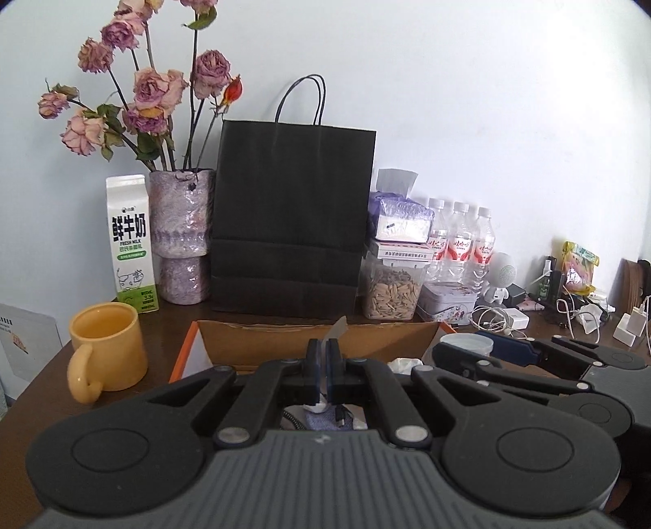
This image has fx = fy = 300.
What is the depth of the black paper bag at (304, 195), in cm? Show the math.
Actual size ≈ 24.8 cm
Opposite edges: (215, 187), (367, 202)
Size in the image = √((367 − 215)² + (202 − 187)²) = 153 px
Distance = focal length × actual size / size in the image = 300 × 24.8 / 153 = 48.6 cm
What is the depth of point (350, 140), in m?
0.448
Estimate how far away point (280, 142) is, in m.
0.455
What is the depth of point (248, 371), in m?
0.360
